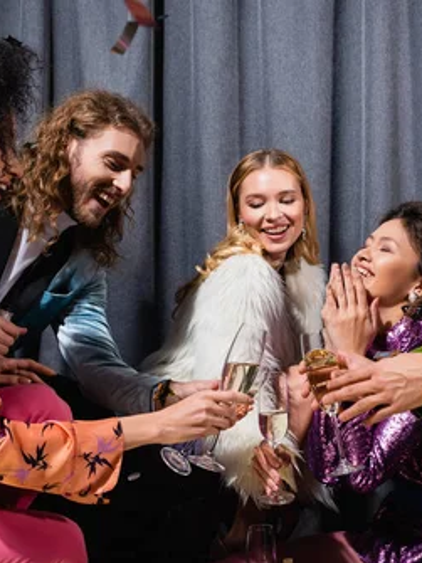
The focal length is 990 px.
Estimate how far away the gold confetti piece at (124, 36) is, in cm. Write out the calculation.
Endpoints: (135, 21), (116, 54)
Actual span ≈ 10.7 cm
Apparent span = √((135 - 116)² + (54 - 21)²) = 38 px
Distance = focal length · actual span / apparent span = 990 · 10.7 / 38 = 278.8 cm
